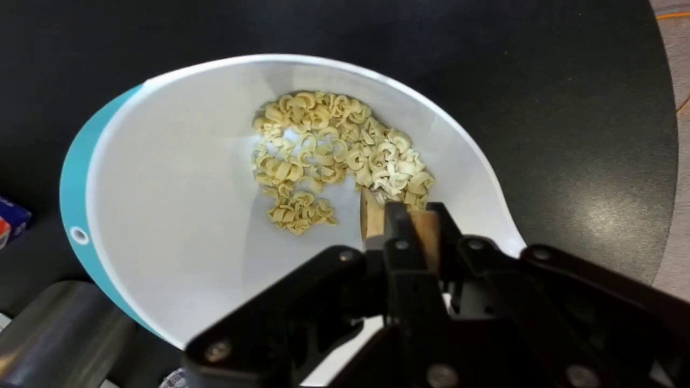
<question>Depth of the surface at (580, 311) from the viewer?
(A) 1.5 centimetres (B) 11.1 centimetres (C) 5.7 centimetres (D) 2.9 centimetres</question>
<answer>B</answer>
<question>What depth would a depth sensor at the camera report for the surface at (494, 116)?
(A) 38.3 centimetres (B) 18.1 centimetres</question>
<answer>A</answer>
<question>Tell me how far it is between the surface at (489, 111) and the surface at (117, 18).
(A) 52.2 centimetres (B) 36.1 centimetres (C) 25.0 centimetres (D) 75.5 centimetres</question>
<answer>B</answer>
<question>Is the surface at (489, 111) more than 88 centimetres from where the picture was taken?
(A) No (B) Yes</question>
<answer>A</answer>
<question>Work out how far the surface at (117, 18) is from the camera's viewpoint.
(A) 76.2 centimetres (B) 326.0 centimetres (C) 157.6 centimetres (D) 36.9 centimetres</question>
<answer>D</answer>
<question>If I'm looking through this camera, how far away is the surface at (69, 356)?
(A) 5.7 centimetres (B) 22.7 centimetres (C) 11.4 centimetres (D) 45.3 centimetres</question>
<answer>D</answer>
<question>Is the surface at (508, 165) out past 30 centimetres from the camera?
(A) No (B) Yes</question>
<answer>B</answer>
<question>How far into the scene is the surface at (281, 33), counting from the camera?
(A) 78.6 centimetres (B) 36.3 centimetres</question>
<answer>B</answer>
